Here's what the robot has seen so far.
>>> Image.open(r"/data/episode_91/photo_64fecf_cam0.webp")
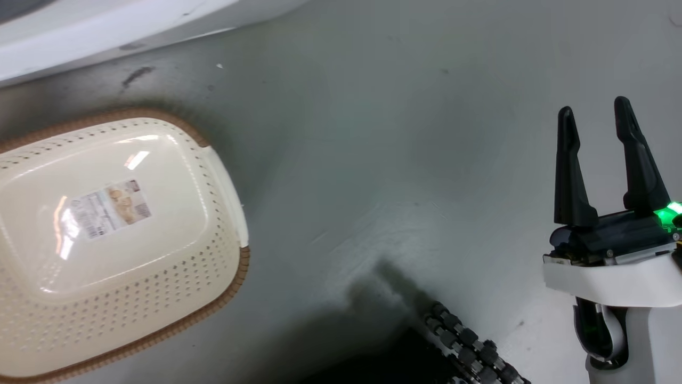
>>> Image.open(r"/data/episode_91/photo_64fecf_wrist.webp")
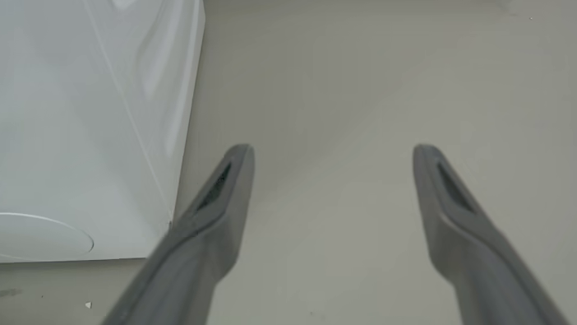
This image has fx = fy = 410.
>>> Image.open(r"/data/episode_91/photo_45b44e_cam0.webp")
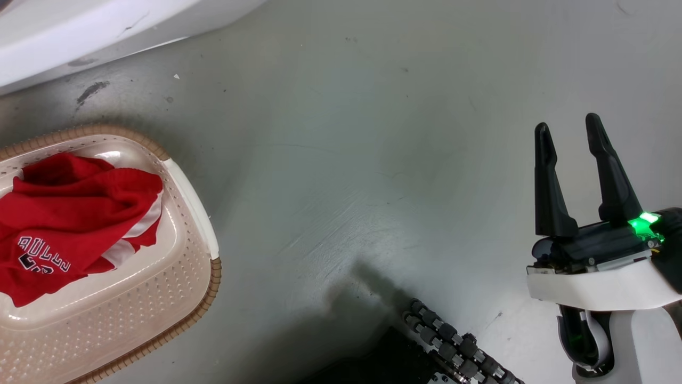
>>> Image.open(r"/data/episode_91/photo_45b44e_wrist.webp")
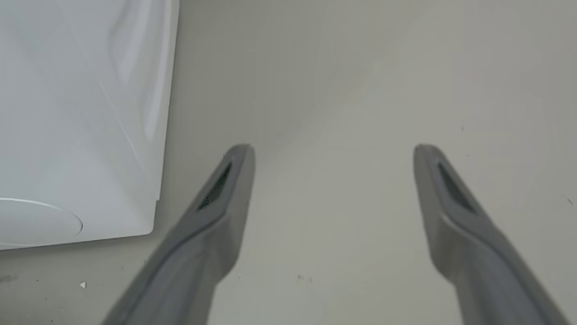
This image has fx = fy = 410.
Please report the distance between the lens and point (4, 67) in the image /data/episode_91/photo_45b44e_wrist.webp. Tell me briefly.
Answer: Looks like 26.1 centimeters.
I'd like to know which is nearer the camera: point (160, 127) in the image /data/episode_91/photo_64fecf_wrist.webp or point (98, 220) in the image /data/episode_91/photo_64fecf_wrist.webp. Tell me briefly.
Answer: That would be point (98, 220) in the image /data/episode_91/photo_64fecf_wrist.webp.
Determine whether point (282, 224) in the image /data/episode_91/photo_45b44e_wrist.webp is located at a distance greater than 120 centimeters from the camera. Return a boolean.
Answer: false
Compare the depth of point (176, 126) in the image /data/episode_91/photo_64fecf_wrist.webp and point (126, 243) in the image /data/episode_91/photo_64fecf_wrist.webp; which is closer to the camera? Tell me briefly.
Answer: point (126, 243) in the image /data/episode_91/photo_64fecf_wrist.webp
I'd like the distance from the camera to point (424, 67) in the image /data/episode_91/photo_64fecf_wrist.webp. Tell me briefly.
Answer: The camera is 70.1 centimeters from point (424, 67) in the image /data/episode_91/photo_64fecf_wrist.webp.
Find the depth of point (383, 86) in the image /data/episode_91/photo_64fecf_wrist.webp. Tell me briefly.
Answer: I'd estimate 66.9 centimeters.
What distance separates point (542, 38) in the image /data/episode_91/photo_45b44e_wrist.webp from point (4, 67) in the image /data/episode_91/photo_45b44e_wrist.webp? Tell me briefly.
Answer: Roughly 81.4 centimeters.
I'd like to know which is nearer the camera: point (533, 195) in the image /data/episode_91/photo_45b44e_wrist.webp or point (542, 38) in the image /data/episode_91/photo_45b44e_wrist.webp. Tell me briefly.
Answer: point (533, 195) in the image /data/episode_91/photo_45b44e_wrist.webp
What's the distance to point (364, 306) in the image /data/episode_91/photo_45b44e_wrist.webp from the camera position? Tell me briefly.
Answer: 45.2 centimeters.
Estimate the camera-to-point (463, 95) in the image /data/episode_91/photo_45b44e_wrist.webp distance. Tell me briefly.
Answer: Its depth is about 63.0 centimeters.
